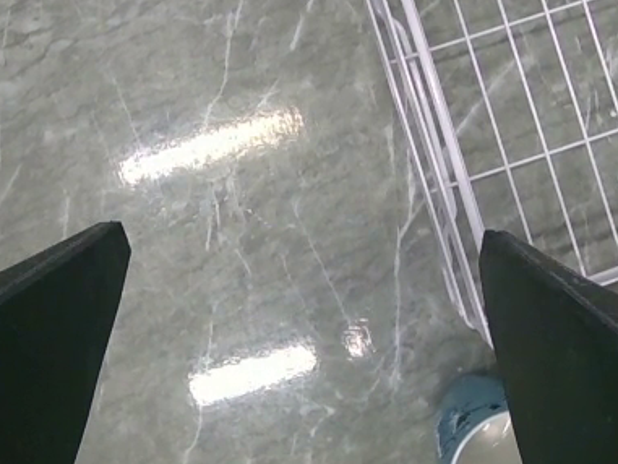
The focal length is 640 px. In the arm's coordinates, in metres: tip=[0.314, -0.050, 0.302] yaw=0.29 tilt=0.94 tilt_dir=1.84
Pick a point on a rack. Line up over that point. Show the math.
Rack: pixel (609, 23)
Going straight down, the gripper lands at: (309, 215)
Error right in the picture ≈ 0.209 m
Error up in the picture ≈ 0.138 m
Picture right, in the arm's axes = (cos(yaw), sin(yaw)) = (cos(0.29), sin(0.29)) = (0.958, 0.286)
Picture up, in the arm's axes = (-sin(yaw), cos(yaw)) = (-0.286, 0.958)
Move = error right × picture right + error up × picture up = 0.209 × (0.958, 0.286) + 0.138 × (-0.286, 0.958) = (0.161, 0.192) m
Target = tip + move = (0.314, -0.050) + (0.161, 0.192) = (0.475, 0.142) m
Length of the move = √(0.161² + 0.192²) = 0.251 m
Lined up before the move (within 0.02 m)? 0.251 ≥ 0.02, so no
